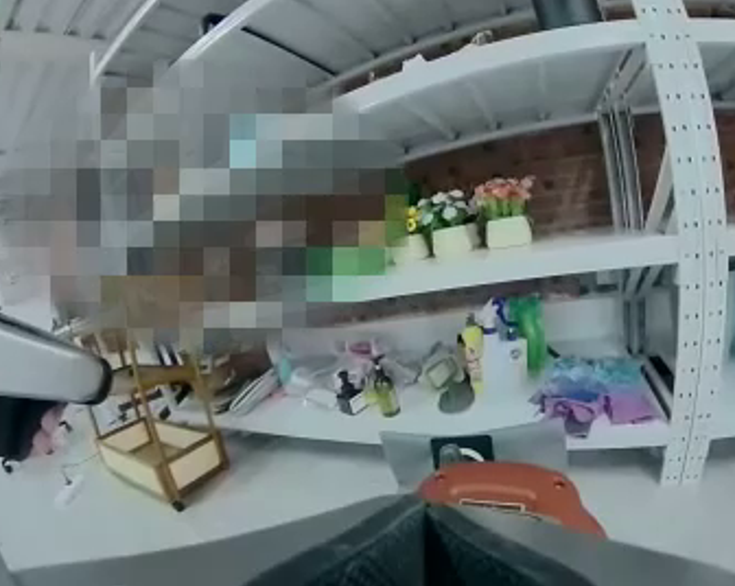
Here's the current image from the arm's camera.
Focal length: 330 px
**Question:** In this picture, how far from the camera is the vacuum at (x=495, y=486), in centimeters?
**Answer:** 26.8cm

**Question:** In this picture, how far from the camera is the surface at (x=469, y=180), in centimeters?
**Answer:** 125.5cm

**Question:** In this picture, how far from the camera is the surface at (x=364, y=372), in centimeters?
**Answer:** 114.0cm

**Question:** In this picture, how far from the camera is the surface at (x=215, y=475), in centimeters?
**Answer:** 120.0cm

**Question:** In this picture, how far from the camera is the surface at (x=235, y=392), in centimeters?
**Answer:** 131.5cm

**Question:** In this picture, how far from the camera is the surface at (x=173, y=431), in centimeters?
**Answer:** 136.4cm

